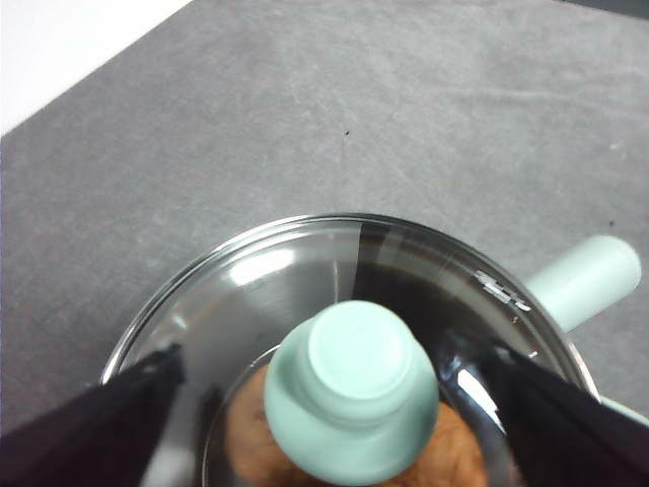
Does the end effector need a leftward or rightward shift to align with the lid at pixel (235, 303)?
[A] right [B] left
B

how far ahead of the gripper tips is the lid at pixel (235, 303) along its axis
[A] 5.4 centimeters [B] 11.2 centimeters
A

